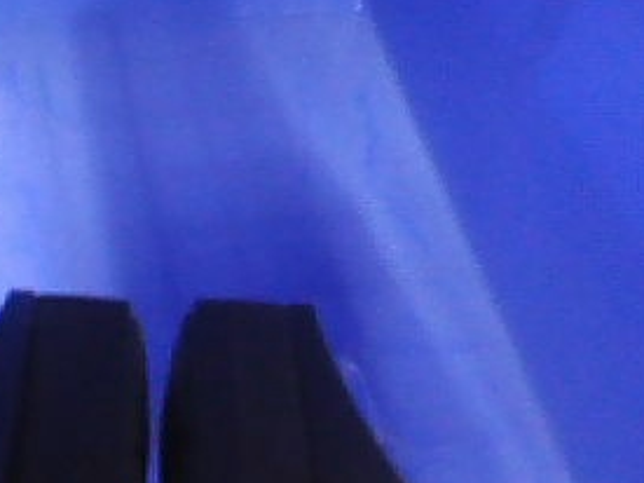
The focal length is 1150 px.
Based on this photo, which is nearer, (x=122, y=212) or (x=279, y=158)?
(x=122, y=212)

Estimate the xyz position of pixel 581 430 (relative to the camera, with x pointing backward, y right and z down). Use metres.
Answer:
(-0.402, 0.081, 0.059)

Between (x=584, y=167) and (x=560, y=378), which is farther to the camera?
(x=560, y=378)

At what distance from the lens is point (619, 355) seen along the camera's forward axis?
0.381 metres

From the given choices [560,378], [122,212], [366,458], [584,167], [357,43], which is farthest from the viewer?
[357,43]

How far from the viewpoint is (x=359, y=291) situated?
44.0 cm

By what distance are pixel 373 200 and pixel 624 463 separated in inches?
5.33

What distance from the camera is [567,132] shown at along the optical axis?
39.2 centimetres

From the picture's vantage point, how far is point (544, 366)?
0.419 m

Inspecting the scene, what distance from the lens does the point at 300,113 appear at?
1.596ft

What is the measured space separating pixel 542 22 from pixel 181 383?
31.8 cm

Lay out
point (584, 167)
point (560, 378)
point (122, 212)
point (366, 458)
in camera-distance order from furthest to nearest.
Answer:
point (122, 212)
point (560, 378)
point (584, 167)
point (366, 458)

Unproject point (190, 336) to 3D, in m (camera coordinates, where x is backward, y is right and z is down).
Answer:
(-0.110, -0.012, 0.009)

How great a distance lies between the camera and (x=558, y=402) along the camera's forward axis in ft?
1.357

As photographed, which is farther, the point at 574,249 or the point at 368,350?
the point at 368,350

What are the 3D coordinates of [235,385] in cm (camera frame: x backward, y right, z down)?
(-10.1, -0.7, 1.2)

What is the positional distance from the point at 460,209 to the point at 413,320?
0.053 metres

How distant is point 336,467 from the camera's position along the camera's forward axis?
3.65 inches

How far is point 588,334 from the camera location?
0.395 metres

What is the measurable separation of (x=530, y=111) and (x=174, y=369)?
1.047 ft

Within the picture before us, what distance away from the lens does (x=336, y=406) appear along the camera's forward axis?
0.332 feet

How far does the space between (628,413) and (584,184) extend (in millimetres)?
71

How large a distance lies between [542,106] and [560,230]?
0.042m
